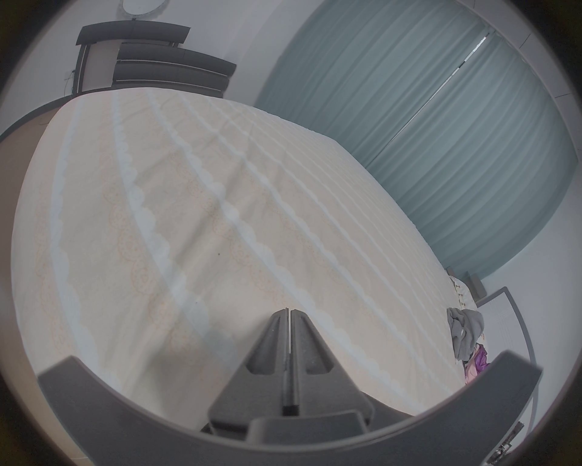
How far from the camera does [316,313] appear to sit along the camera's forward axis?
0.14 metres

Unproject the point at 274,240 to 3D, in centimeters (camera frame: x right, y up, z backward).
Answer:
(-1.6, -0.7, -16.2)

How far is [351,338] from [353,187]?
418 millimetres

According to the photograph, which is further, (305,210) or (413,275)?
(413,275)

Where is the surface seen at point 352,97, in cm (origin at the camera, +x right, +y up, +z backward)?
(58.3, 126.3, -111.5)

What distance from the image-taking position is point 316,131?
4.699ft

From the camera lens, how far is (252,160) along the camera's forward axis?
0.23 m

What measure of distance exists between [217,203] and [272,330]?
12.7cm

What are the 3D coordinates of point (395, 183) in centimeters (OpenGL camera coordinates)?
(94.7, 44.9, -122.0)

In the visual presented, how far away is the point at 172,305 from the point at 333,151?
80.1cm

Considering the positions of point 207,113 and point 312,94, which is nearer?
point 207,113

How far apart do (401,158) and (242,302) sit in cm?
158.9

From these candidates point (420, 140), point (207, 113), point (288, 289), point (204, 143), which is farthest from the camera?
point (420, 140)

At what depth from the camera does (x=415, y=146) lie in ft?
3.30

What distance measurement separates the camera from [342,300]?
16.4 centimetres

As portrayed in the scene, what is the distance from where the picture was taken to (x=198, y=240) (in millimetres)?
117

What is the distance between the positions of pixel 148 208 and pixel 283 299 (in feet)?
0.46

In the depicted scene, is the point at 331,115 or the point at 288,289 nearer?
the point at 288,289

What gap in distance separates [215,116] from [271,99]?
1871mm

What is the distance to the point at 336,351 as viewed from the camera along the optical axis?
0.12 meters

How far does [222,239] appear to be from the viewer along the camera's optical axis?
13.0 cm

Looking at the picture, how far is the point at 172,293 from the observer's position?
3.36 inches

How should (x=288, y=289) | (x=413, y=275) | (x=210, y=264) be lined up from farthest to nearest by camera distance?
(x=413, y=275)
(x=288, y=289)
(x=210, y=264)
